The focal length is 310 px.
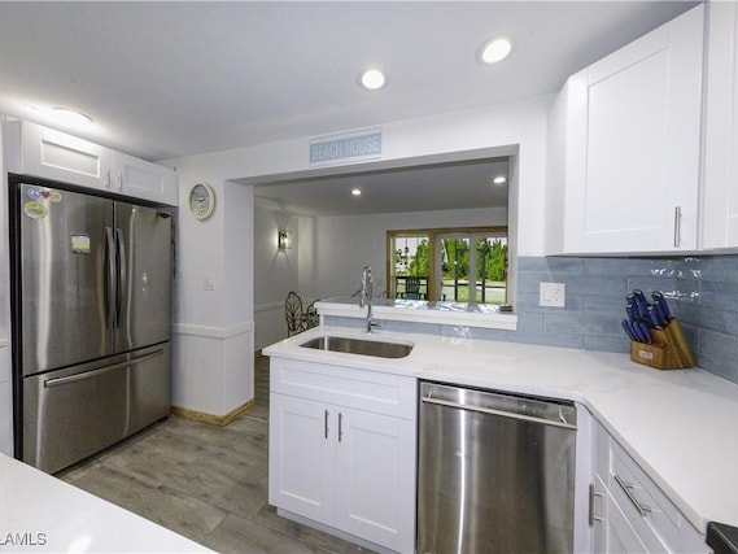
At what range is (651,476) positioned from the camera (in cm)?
74

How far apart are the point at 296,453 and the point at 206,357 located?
4.80 ft

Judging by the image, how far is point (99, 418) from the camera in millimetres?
2142

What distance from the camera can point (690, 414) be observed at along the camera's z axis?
0.97 meters

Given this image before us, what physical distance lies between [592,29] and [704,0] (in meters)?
0.31

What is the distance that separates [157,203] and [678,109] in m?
3.22

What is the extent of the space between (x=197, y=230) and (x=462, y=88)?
2.28 metres

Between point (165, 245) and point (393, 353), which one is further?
point (165, 245)

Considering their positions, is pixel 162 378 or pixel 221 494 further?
pixel 162 378

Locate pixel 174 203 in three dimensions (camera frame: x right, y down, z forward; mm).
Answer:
(-1666, -635, 2693)

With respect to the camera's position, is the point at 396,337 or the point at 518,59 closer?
the point at 518,59

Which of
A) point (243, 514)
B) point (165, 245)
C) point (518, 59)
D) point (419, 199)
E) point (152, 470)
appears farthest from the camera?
point (419, 199)

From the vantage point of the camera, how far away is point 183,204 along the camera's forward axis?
8.90ft

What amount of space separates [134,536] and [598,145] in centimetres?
180

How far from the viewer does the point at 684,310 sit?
1462 millimetres

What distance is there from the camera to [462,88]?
1622 mm

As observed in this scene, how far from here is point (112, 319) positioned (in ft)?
7.17

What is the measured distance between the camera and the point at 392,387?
4.64 feet

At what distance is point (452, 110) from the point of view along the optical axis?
184 cm

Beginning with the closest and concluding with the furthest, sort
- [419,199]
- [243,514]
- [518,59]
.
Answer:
[518,59], [243,514], [419,199]

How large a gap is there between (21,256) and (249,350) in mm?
1612

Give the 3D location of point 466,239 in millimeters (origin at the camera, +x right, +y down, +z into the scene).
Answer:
(1676, -646, 5334)

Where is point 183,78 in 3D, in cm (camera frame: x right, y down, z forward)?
(-92, -99, 156)
